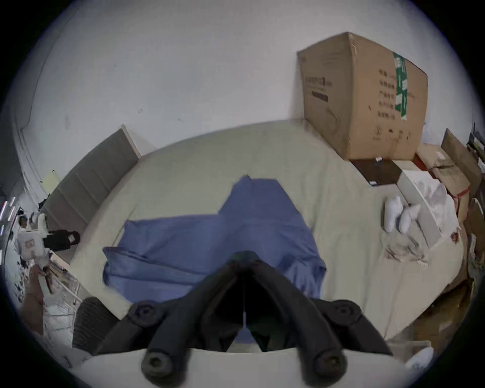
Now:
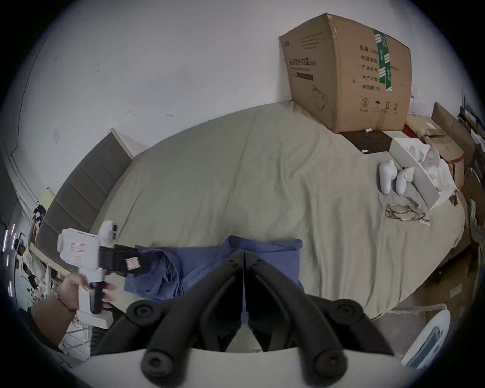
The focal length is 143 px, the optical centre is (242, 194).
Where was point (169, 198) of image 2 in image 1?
[170, 209]
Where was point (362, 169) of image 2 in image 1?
[368, 203]
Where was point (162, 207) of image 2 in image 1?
[162, 217]
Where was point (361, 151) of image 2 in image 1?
[369, 183]
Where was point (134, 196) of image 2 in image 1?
[136, 199]
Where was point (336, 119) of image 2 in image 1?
[347, 145]
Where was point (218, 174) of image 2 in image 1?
[222, 192]
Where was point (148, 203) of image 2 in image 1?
[149, 209]
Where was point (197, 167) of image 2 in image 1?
[201, 180]
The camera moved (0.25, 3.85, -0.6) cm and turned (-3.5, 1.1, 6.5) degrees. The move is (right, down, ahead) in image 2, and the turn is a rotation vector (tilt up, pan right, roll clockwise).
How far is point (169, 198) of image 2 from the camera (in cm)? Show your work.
Same point in image 1: (170, 209)
Lens distortion: too large to triangulate
Depth ≈ 47.7 cm
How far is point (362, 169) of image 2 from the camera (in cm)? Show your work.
Same point in image 1: (368, 203)
Lens distortion: too large to triangulate
Depth ≈ 33.2 cm
